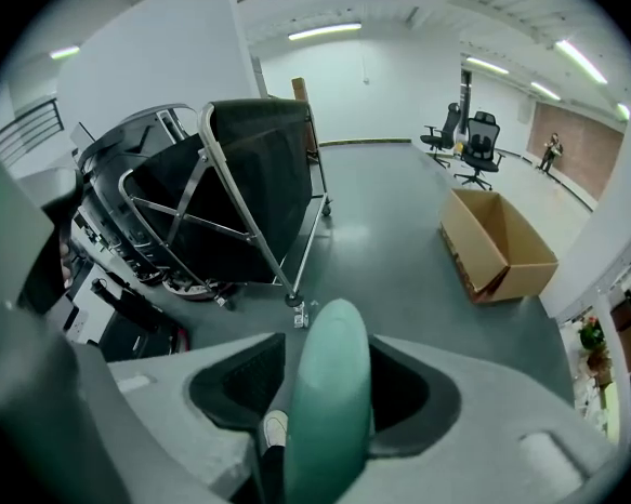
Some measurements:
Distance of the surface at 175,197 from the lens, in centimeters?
37.2
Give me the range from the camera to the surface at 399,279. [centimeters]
78.0
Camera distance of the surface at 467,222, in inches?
24.6
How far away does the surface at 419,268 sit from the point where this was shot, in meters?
0.798
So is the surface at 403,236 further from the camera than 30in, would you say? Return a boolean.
True
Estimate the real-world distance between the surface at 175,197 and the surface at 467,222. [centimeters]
117.3
